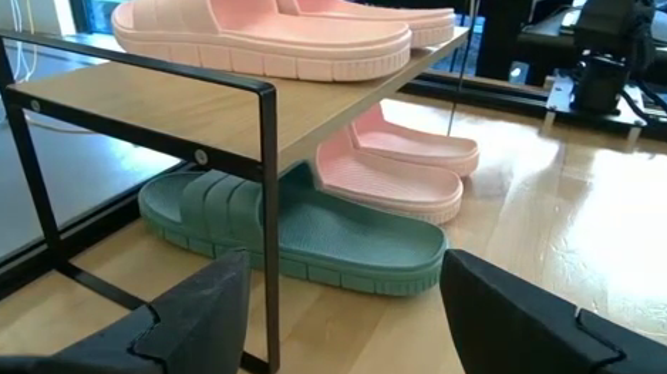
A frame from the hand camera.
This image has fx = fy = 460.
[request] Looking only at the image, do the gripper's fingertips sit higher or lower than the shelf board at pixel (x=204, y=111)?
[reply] lower
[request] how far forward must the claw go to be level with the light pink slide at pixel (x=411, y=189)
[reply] 29.5 centimeters
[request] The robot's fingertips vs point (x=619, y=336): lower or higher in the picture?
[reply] higher
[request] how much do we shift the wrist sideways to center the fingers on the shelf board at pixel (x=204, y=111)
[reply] 6.5 centimeters left
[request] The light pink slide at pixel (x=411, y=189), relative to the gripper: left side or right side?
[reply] right
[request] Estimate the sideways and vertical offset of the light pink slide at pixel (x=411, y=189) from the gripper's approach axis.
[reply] 8.3 centimeters right, 8.5 centimeters down
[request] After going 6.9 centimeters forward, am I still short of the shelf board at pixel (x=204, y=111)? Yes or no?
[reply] yes
